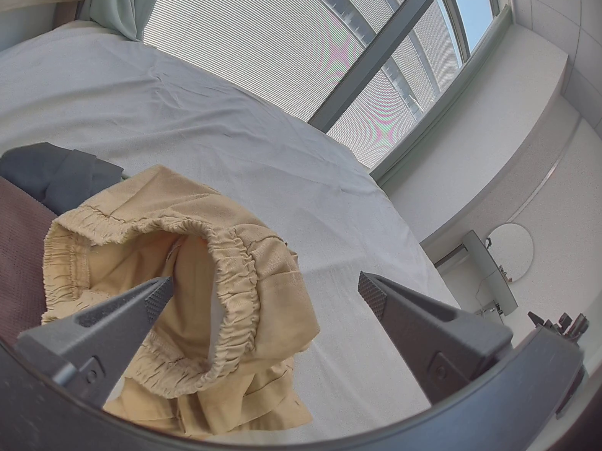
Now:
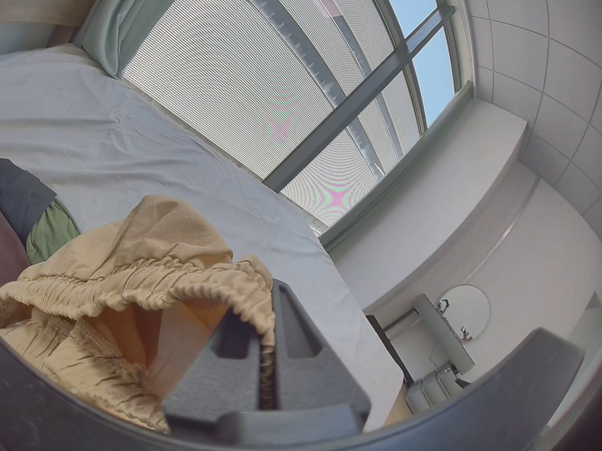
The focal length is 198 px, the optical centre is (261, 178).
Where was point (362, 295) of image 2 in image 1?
[417, 230]
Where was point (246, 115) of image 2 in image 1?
[284, 54]
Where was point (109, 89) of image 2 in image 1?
[134, 51]
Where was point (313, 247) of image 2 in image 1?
[371, 185]
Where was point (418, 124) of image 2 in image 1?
[460, 51]
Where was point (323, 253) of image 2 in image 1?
[380, 191]
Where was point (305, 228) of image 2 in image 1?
[358, 166]
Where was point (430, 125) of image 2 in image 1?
[472, 51]
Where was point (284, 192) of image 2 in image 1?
[331, 133]
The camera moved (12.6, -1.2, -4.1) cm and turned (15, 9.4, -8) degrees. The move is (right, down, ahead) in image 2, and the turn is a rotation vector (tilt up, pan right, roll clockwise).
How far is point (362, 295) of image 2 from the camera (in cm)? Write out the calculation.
Match in image 1: (417, 230)
Lens distortion: too large to triangulate
Depth by eye ≈ 165.8 cm
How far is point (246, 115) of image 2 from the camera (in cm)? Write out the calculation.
Match in image 1: (284, 54)
Lens distortion: too large to triangulate
Depth by eye ≈ 127.7 cm
